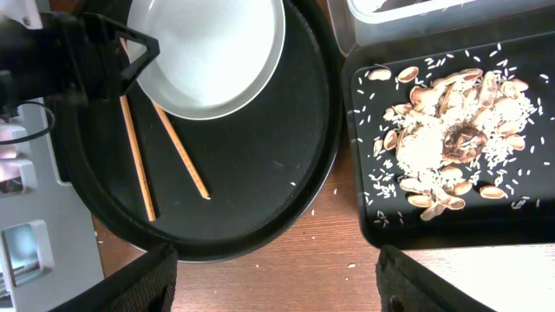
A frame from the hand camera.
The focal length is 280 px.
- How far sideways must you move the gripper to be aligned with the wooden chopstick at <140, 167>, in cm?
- Estimate: 17.0 cm to the left.
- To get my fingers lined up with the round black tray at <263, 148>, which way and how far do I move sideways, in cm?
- It's 1.5 cm to the left.
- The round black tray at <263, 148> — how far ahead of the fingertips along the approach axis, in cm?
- 21.9 cm in the pointing direction.
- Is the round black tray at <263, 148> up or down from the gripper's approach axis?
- It's down.
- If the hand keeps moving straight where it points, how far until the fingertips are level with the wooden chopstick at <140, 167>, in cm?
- The wooden chopstick at <140, 167>: 23.9 cm.
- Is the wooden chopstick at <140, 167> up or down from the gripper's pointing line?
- It's down.
